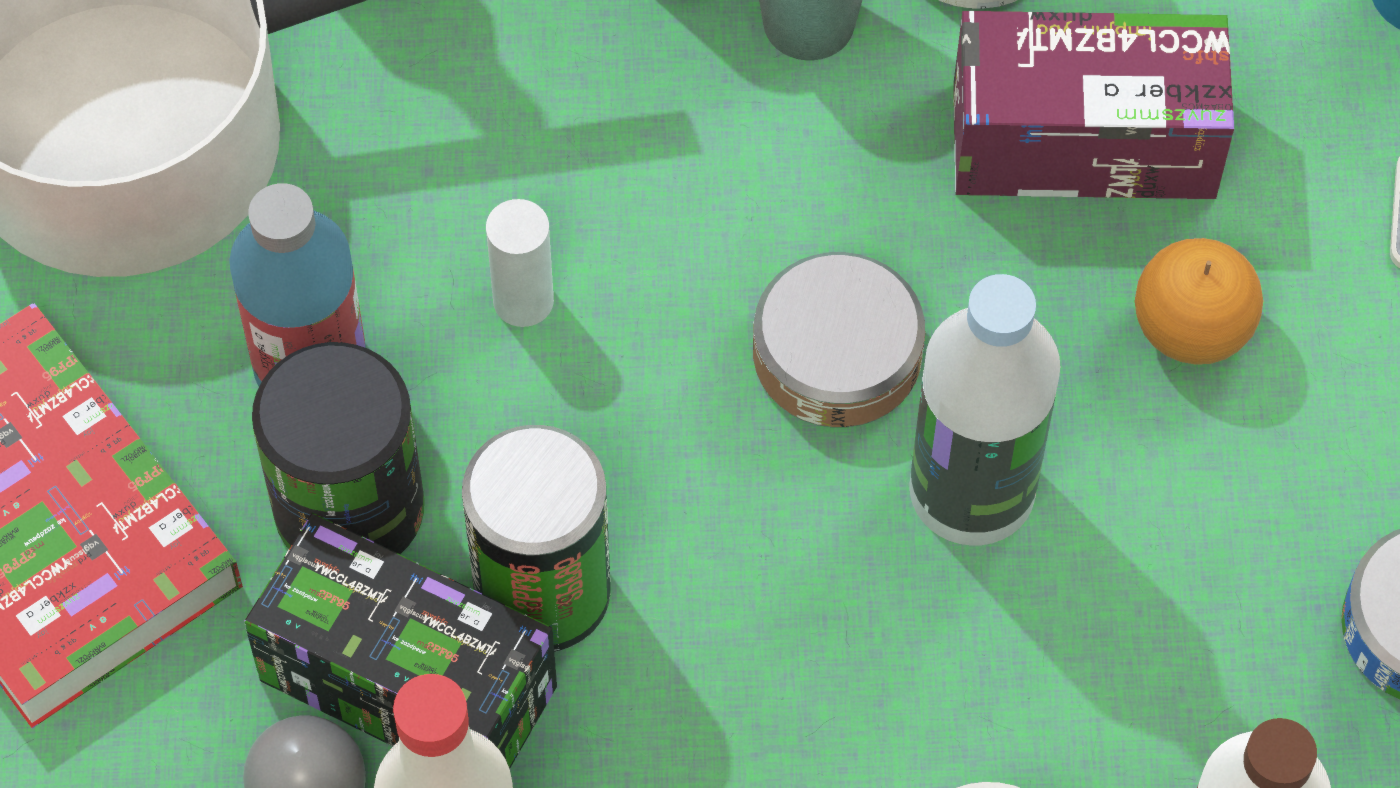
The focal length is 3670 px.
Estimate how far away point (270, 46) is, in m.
1.926
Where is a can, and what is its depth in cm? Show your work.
Location: (838, 339)
Edges: (839, 252), (839, 427)
Span in the image = 427 - 252 = 175 px
Physical span ≈ 8.9 cm
Depth = focal length * physical span / span in the image = 3670 * 8.9 / 175 = 186.6 cm
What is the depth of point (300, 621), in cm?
169.6
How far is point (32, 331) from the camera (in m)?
1.813
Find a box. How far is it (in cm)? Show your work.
Location: (393, 632)
Edges: (265, 587), (538, 718)
Span in the image = sqrt((538 - 265)^2 + (718 - 587)^2) = 303 px
Physical span ≈ 14.4 cm
Depth = focal length * physical span / span in the image = 3670 * 14.4 / 303 = 174.4 cm
